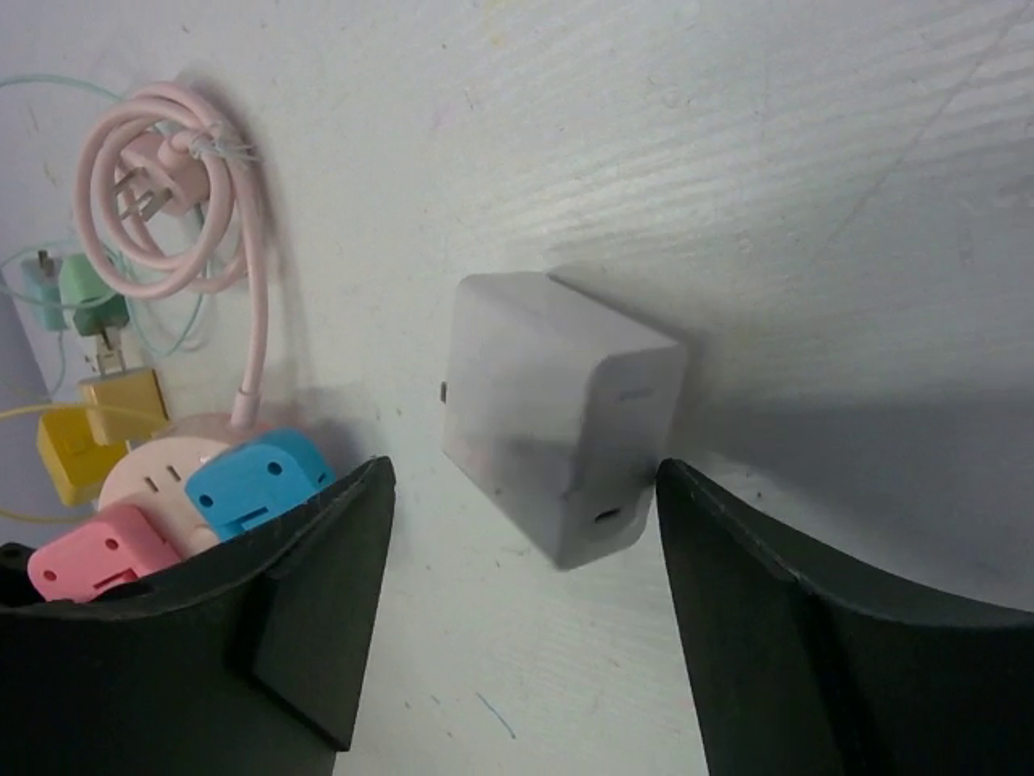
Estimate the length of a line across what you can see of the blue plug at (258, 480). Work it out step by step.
True span ≈ 5.5 cm
Opposite edges: (199, 510), (318, 451)
Apparent span = √((318 − 199)² + (510 − 451)²) = 133 px
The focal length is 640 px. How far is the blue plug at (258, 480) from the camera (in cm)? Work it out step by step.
Depth = focal length × true span ÷ apparent span = 640 × 5.5 ÷ 133 = 26.5 cm
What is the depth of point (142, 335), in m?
0.42
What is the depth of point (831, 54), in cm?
11.5
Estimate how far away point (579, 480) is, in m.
0.13
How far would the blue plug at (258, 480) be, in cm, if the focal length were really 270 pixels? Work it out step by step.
Depth = focal length × true span ÷ apparent span = 270 × 5.5 ÷ 133 = 11.2 cm
